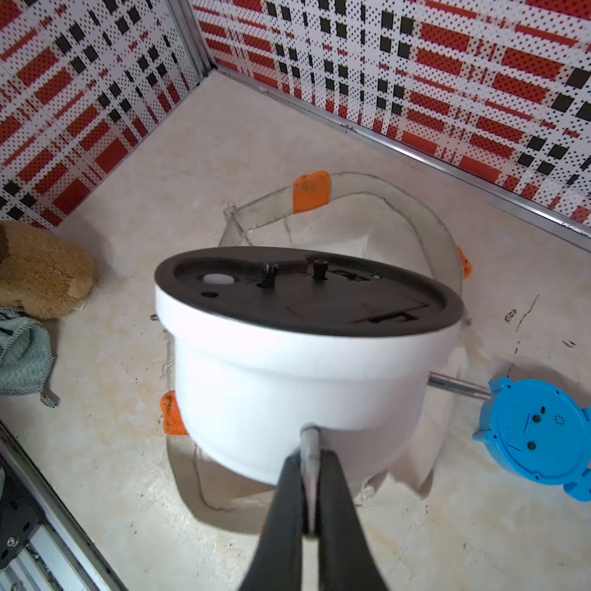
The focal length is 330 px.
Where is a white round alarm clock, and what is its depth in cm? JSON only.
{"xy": [301, 379], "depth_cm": 9.0}
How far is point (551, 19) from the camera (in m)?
0.37
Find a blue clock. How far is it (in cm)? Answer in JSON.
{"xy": [542, 436], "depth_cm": 38.3}
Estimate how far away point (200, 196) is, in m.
0.61
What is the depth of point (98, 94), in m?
0.62
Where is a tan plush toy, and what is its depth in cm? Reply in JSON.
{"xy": [30, 255], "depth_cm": 48.6}
